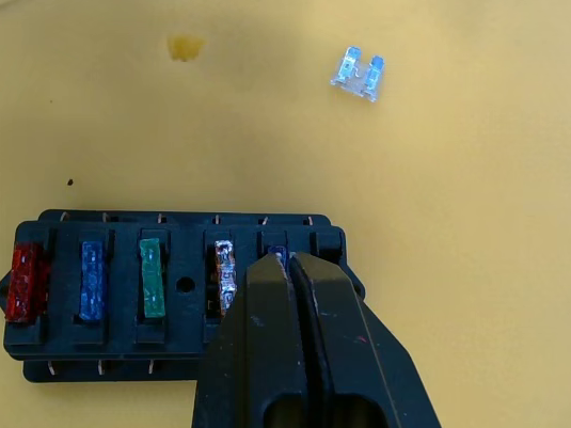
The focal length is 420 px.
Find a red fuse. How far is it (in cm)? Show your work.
Location: (26, 306)
Edges: (23, 322), (34, 244)
Size in pixels = √((34 − 23)² + (322 − 244)²) = 79 px
True size ≈ 2.0 cm
Depth = focal length × true size / size in pixels = 420 × 2.0 / 79 = 10.6 cm
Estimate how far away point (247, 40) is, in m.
0.160
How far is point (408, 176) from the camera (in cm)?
15.3
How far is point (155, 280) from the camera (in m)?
0.112
